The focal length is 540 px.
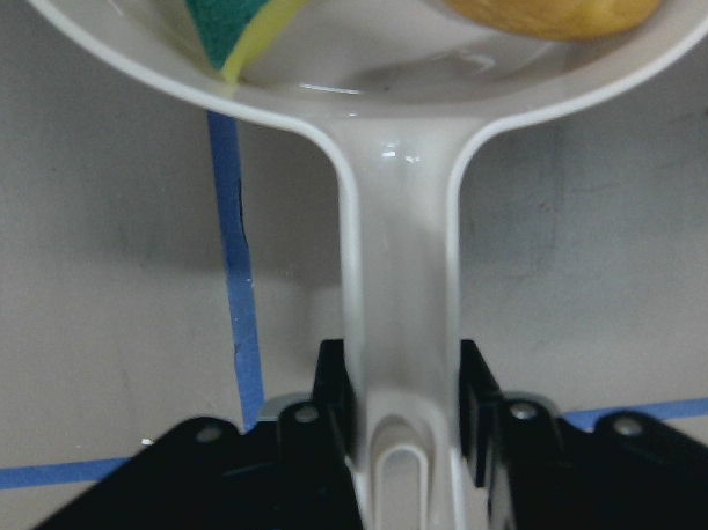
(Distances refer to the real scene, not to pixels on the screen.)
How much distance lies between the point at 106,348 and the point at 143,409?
0.03 metres

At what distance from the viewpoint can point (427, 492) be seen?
0.471ft

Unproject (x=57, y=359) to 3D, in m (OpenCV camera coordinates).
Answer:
(-0.117, 0.037, 0.211)

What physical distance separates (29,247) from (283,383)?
0.11m

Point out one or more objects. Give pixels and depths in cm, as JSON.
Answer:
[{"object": "sponge", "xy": [242, 17], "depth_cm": 15.6}]

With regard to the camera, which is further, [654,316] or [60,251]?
[654,316]

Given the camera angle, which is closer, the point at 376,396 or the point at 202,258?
the point at 376,396

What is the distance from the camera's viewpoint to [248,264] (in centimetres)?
21.3

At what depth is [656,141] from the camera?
221 mm

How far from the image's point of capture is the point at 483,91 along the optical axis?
0.555 feet

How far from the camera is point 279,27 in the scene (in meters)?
0.16

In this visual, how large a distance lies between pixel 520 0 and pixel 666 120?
105mm

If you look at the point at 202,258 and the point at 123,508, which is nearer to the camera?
the point at 123,508

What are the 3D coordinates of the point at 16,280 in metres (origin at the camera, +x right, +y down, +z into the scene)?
(-0.128, 0.006, 0.203)

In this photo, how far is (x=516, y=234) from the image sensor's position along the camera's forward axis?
22.3 cm

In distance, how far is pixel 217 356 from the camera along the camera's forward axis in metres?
0.22

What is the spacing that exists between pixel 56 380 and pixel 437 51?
19.0 cm

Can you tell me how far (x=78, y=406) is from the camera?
0.710 feet
